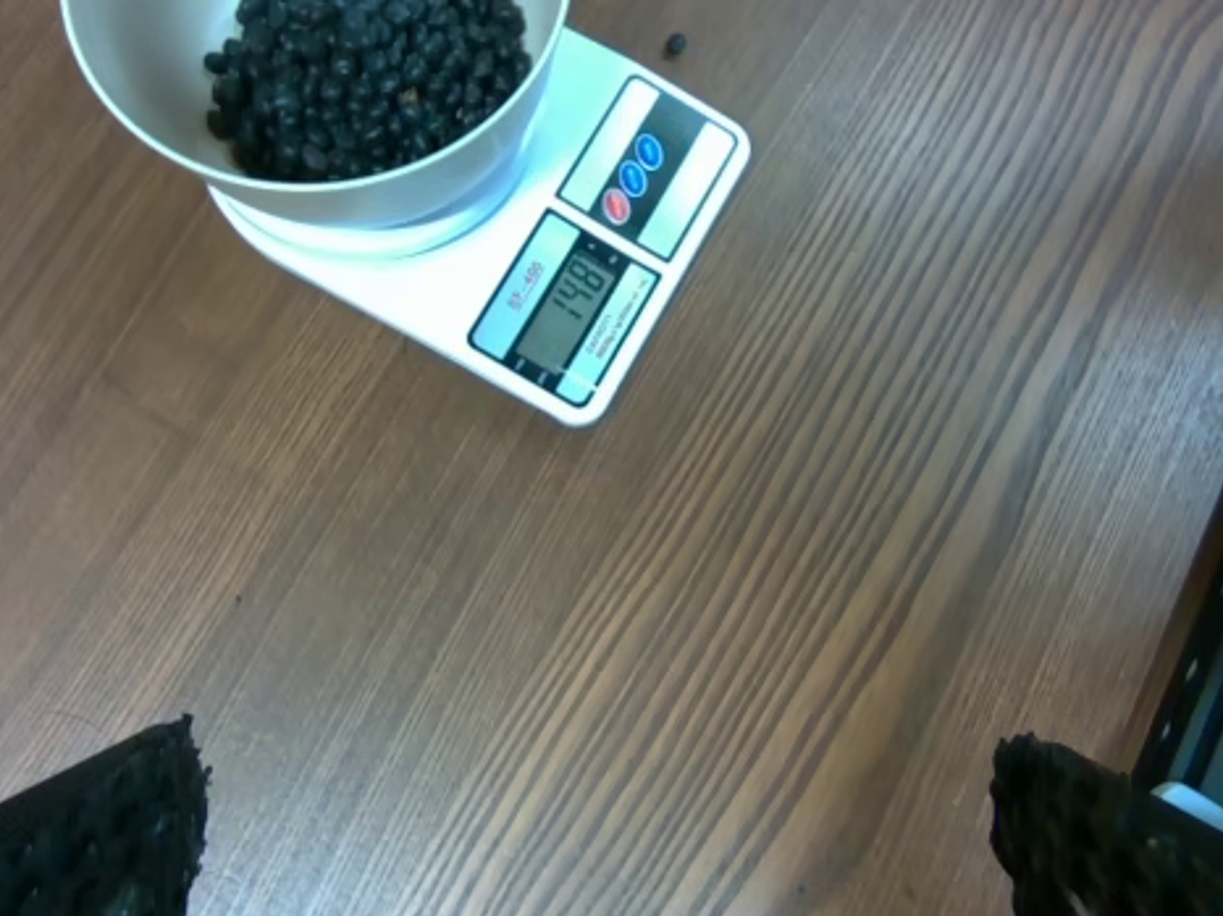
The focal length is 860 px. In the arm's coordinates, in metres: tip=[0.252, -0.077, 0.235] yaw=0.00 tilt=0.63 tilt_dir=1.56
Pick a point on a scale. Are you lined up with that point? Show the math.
Scale: pixel (526, 284)
Spot straight below the gripper: (613, 665)
Offset right in the picture: about -0.037 m
Offset up in the picture: about 0.152 m
Picture right, in the arm's axes = (cos(yaw), sin(yaw)) = (cos(0.00), sin(0.00)) = (1.000, 0.000)
Picture up, in the arm's axes = (-sin(yaw), cos(yaw)) = (0.000, 1.000)
Move = offset right * picture right + offset up * picture up = -0.037 * (1.000, 0.000) + 0.152 * (0.000, 1.000) = (-0.037, 0.152) m
Goal = tip + move = (0.252, -0.077) + (-0.037, 0.152) = (0.215, 0.075) m
Distance to move = sqrt((-0.037)^2 + 0.152^2) = 0.156 m
Lined up (within 0.02 m)? 0.156 >= 0.02, so no
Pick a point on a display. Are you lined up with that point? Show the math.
Display: pixel (583, 279)
Spot straight below the gripper: (613, 665)
Offset right in the picture: about -0.014 m
Offset up in the picture: about 0.157 m
Picture right, in the arm's axes = (cos(yaw), sin(yaw)) = (cos(0.00), sin(0.00)) = (1.000, 0.000)
Picture up, in the arm's axes = (-sin(yaw), cos(yaw)) = (0.000, 1.000)
Move = offset right * picture right + offset up * picture up = -0.014 * (1.000, 0.000) + 0.157 * (0.000, 1.000) = (-0.014, 0.157) m
Goal = tip + move = (0.252, -0.077) + (-0.014, 0.157) = (0.238, 0.080) m
Distance to move = sqrt((-0.014)^2 + 0.157^2) = 0.158 m
Lined up (within 0.02 m)? 0.158 >= 0.02, so no
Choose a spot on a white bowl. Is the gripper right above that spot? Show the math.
White bowl: pixel (140, 40)
Spot straight below the gripper: (613, 665)
Offset right in the picture: about -0.169 m
Offset up in the picture: about 0.217 m
Picture right, in the arm's axes = (cos(yaw), sin(yaw)) = (cos(0.00), sin(0.00)) = (1.000, 0.000)
Picture up, in the arm's axes = (-sin(yaw), cos(yaw)) = (0.000, 1.000)
Move = offset right * picture right + offset up * picture up = -0.169 * (1.000, 0.000) + 0.217 * (0.000, 1.000) = (-0.169, 0.217) m
Goal = tip + move = (0.252, -0.077) + (-0.169, 0.217) = (0.083, 0.140) m
Distance to move = sqrt((-0.169)^2 + 0.217^2) = 0.275 m
Lined up (within 0.02 m)? 0.275 >= 0.02, so no
